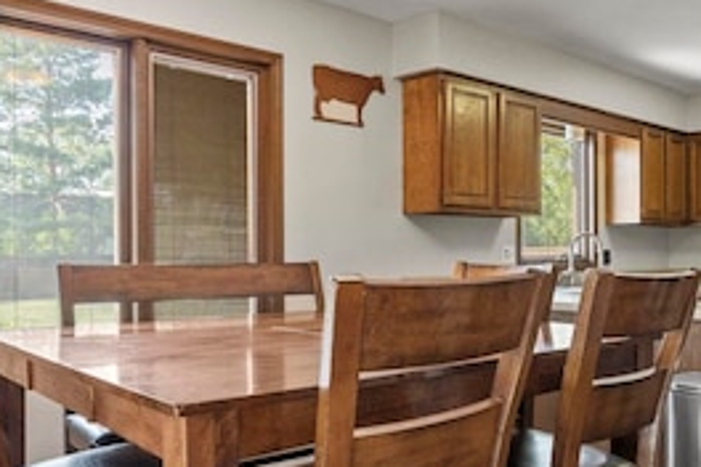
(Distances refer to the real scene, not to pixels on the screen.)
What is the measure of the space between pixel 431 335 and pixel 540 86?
12.5 ft

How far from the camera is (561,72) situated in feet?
15.6

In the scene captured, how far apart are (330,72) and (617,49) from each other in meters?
1.94

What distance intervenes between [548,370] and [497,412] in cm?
38

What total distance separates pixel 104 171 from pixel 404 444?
8.30 feet

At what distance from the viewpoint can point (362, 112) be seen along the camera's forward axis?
4.05 meters

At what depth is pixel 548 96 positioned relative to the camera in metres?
4.65

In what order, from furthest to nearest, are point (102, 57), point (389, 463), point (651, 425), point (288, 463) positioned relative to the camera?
point (102, 57) → point (288, 463) → point (651, 425) → point (389, 463)

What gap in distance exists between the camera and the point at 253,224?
3.70m

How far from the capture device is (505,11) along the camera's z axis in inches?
157

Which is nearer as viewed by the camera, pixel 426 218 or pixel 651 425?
pixel 651 425

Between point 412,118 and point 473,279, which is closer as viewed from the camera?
point 473,279

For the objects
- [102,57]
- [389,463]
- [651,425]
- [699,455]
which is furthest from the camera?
[102,57]

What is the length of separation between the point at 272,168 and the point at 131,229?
722 millimetres

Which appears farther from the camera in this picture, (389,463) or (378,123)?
(378,123)

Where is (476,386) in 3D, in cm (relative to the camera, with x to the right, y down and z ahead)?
(22, 26, 125)

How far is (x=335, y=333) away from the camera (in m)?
1.02

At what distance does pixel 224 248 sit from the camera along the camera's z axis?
366 cm

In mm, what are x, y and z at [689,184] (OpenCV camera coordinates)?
(2724, -392, 5826)

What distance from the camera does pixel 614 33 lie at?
4.31 metres

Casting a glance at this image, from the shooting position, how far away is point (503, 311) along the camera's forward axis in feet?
3.77

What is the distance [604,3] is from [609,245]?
91.5 inches

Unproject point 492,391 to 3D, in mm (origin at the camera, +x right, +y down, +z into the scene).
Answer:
(244, 267, 1252)
